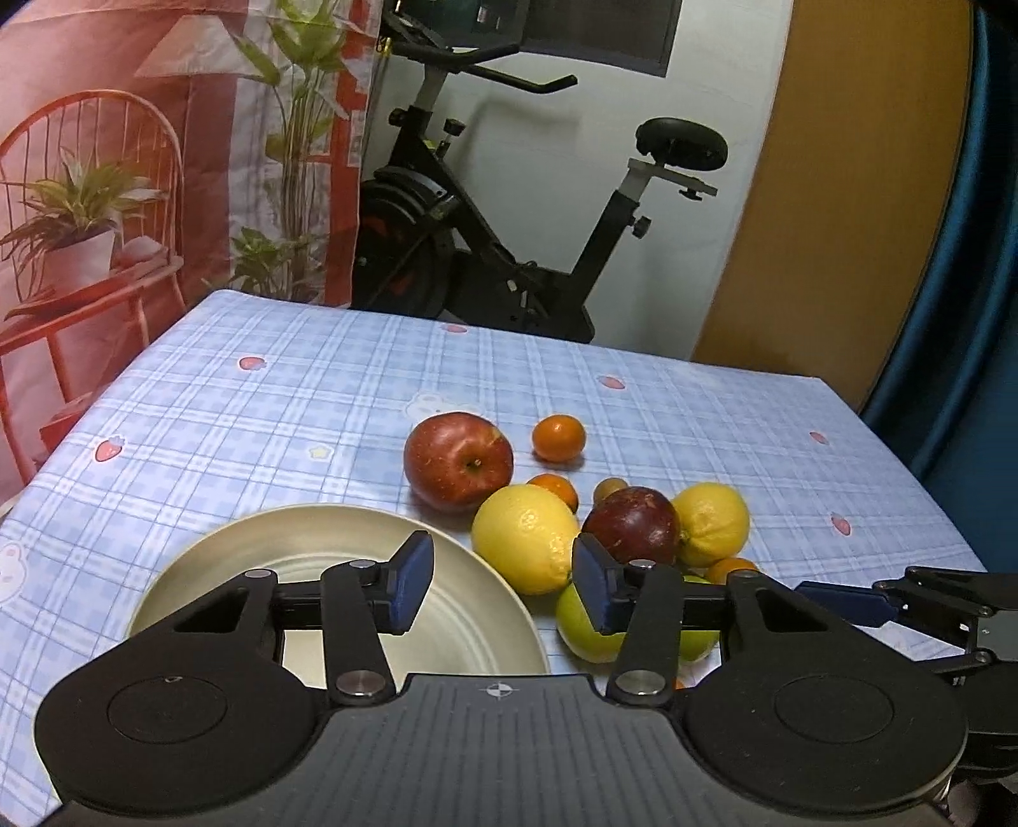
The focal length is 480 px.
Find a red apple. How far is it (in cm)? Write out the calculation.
Pixel: (457, 457)
Opposite edges: (413, 490), (497, 429)
Apparent size = √((497 − 413)² + (490 − 429)²) = 104 px
Actual size ≈ 6.1 cm
Depth = focal length × actual size ÷ apparent size = 480 × 6.1 ÷ 104 = 28.2 cm
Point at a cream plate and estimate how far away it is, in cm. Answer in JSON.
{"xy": [471, 627], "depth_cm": 22.8}
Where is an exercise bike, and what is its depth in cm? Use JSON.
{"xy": [411, 268], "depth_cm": 123.5}
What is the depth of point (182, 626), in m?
0.069
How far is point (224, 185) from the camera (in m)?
0.723
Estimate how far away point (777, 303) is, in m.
0.643
